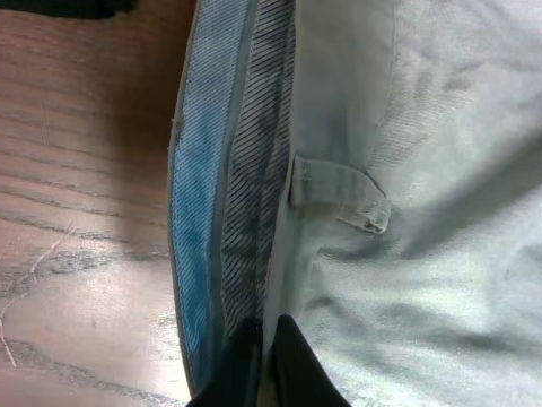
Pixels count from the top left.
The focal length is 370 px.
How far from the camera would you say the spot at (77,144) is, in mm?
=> 133 millimeters.
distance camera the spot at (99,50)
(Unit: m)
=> 0.129 meters.
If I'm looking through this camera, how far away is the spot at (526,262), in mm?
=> 187 millimeters.
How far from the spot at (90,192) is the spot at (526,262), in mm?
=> 206 millimeters.
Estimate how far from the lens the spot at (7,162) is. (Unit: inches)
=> 5.0 inches.
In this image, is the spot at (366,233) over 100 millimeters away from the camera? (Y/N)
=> Y.
